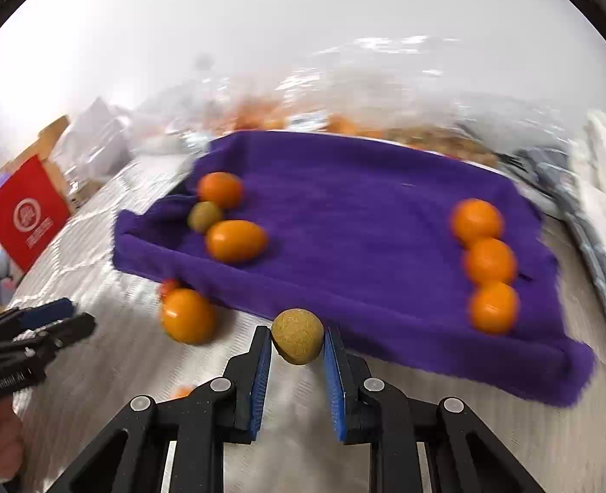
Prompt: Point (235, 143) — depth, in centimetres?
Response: 28.8 centimetres

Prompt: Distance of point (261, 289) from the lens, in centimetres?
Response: 14.0 centimetres

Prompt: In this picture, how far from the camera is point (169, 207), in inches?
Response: 8.3 inches

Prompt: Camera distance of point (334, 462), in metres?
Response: 0.100 metres

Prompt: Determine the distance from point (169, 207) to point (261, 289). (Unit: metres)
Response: 0.131 metres

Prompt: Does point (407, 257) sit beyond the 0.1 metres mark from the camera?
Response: Yes

